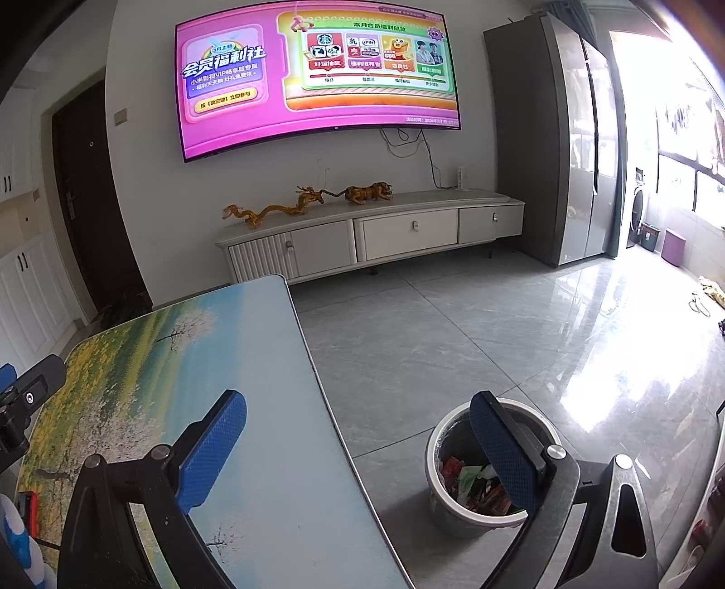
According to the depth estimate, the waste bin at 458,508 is 305 millimetres from the camera.
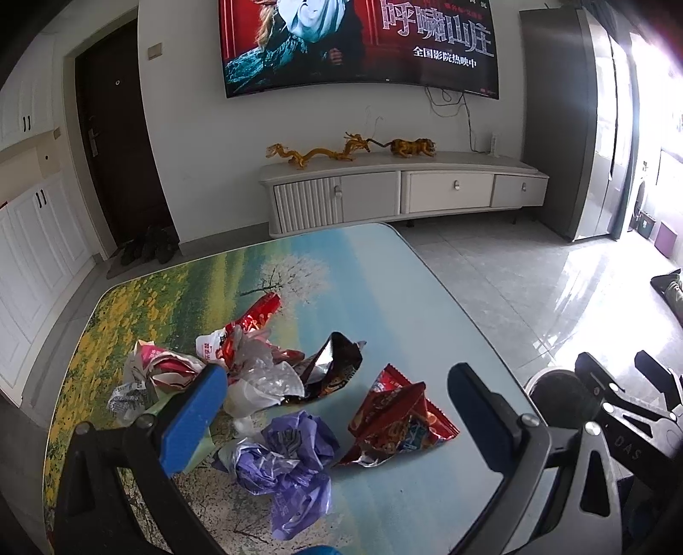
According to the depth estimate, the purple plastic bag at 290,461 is 133 millimetres from the camera.
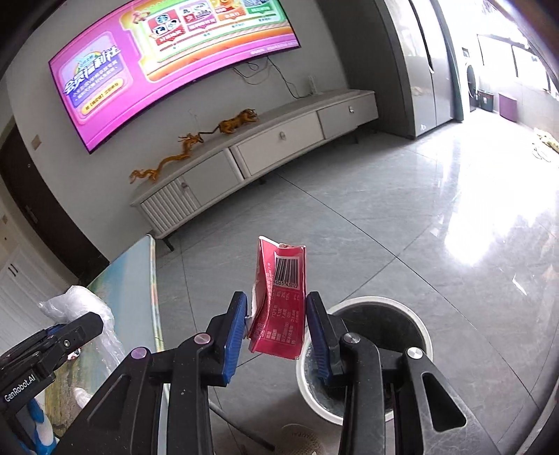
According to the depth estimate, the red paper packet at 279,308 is 118 millimetres from the camera.
